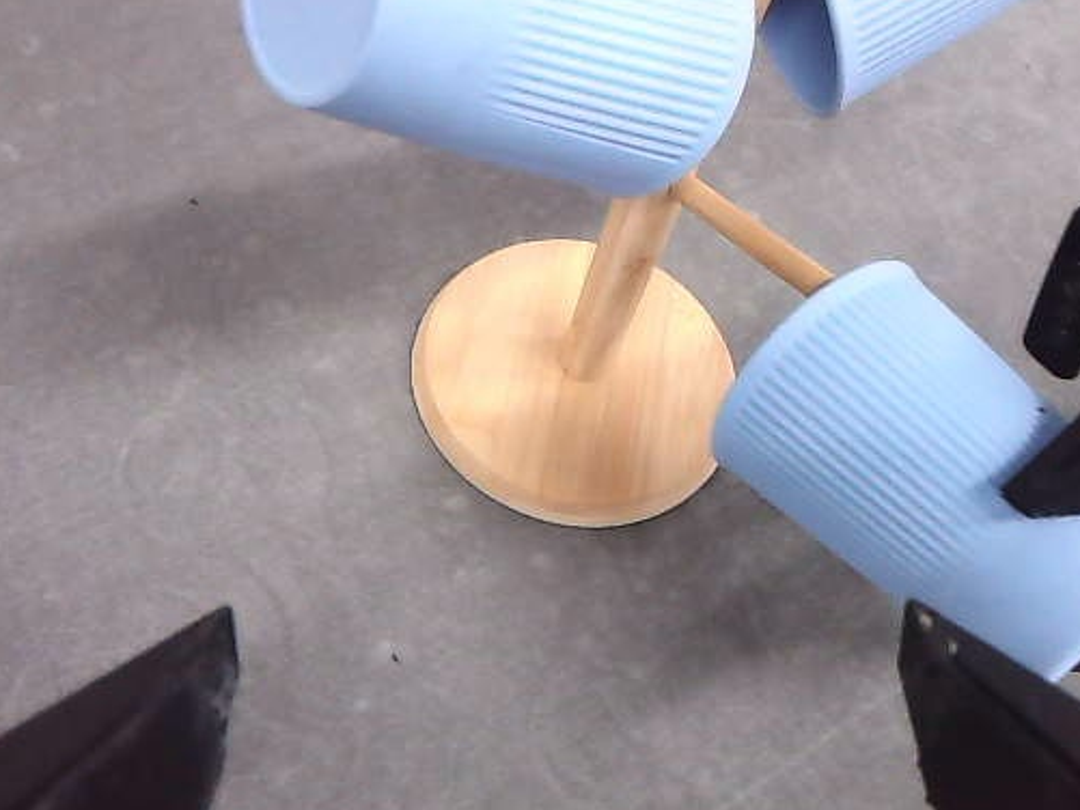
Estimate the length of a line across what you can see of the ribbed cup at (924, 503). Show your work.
True size ~ 6.7 cm
Endpoints: (859, 570), (1032, 392)
Apparent size = sqrt((1032 - 859)**2 + (570 - 392)**2) = 248 px
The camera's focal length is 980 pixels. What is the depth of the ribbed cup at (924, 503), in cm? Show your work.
Depth = focal length * true size / apparent size = 980 * 6.7 / 248 = 26.5 cm
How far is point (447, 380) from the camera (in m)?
0.434
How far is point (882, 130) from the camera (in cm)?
59.9
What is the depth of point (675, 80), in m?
0.249
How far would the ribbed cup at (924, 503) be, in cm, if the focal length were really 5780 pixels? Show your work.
Depth = focal length * true size / apparent size = 5780 * 6.7 / 248 = 156.2 cm
